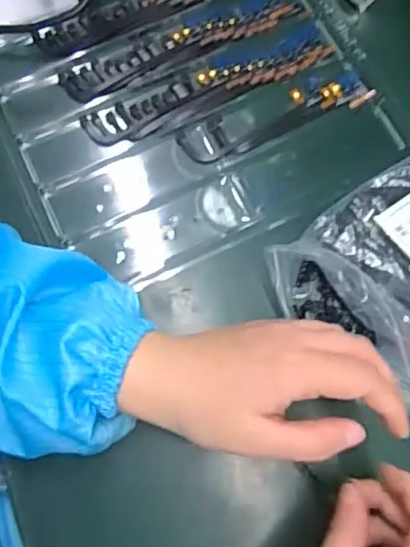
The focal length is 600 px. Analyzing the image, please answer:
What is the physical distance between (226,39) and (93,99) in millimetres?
113

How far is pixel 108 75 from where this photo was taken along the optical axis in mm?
425

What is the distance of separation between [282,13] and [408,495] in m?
0.341

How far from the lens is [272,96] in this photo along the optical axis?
0.431 m

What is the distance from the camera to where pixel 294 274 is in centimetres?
39.4

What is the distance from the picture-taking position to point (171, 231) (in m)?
0.405

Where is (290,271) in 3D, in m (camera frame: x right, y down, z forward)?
(0.053, -0.004, 0.391)

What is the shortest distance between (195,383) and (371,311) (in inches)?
5.38

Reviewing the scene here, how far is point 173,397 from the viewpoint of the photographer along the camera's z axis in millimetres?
310

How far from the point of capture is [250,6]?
0.450 meters

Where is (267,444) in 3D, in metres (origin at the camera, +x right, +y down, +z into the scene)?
(0.028, 0.079, 0.302)

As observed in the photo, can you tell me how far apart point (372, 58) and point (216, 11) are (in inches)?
4.96

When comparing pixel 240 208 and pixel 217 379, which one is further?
pixel 240 208

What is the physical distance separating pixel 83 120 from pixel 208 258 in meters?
0.134

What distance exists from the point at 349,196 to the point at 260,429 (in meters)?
0.186

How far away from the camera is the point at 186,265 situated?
402 mm

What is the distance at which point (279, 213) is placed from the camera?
41.3 cm

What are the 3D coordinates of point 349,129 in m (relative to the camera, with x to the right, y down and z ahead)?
(0.103, -0.105, 0.429)

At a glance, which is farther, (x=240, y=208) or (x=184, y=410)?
(x=240, y=208)

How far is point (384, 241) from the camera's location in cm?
40.5
